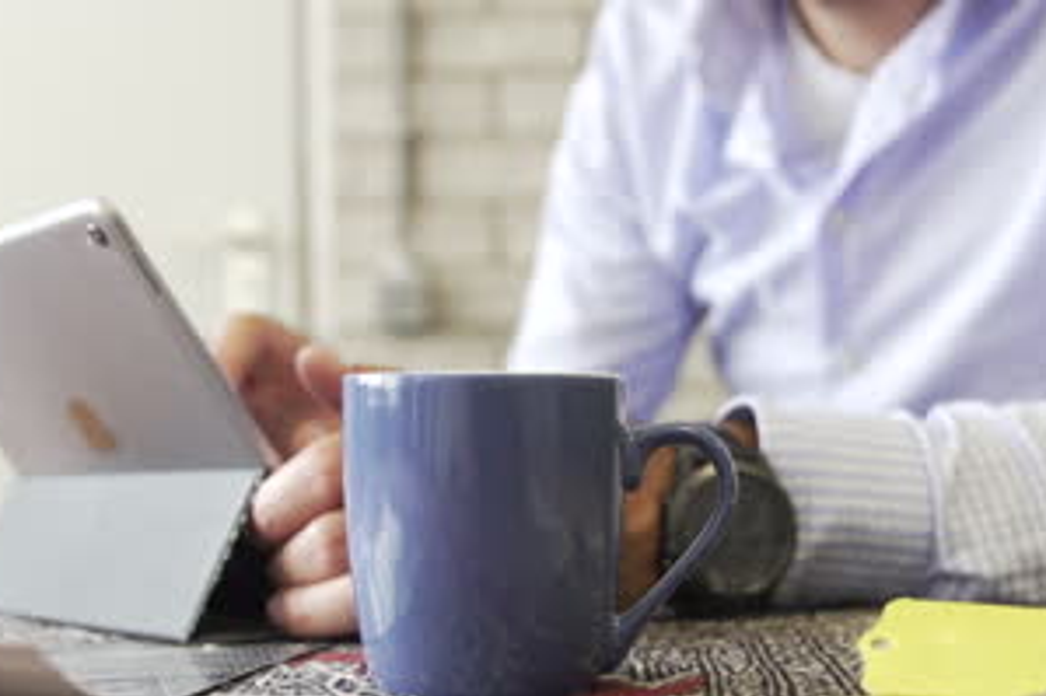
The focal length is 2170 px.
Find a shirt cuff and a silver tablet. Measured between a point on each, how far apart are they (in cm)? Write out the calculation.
Shirt cuff: pixel (848, 501), depth ≈ 85.3 cm
Silver tablet: pixel (75, 351), depth ≈ 80.7 cm
Difference across the image ≈ 29.8 cm
Depth difference = 85.3 − 80.7 = 4.6 cm
Total distance = √(difference across the image² + depth difference²) = √(29.8² + 4.6²) = 30.2 cm
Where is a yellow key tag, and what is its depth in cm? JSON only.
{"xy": [995, 652], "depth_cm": 65.2}
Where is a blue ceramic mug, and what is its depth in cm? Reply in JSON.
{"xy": [498, 529], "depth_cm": 64.0}
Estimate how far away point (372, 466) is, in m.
0.66
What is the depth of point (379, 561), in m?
0.66
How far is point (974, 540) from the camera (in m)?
0.86
